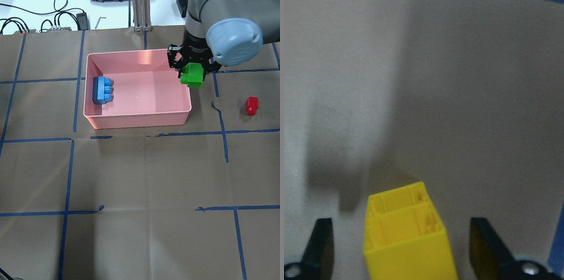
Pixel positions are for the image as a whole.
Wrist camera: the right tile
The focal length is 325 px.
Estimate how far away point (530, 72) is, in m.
0.176
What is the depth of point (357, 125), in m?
0.179
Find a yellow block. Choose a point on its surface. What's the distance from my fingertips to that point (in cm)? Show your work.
Where the fingertips would meet: pixel (404, 229), depth ≈ 16.0 cm
Yellow block: pixel (408, 234), depth ≈ 12.8 cm
Forward = object depth − fingertip depth = 12.8 − 16.0 = -3.2 cm
Right of the fingertips ≈ -0.1 cm
Down from the fingertips ≈ -1.0 cm
Total distance = √(forward² + right² + down²) = √((-3.2)² + (-0.1)² + (-1.0)²) = 3.4 cm
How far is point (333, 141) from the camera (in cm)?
18.0
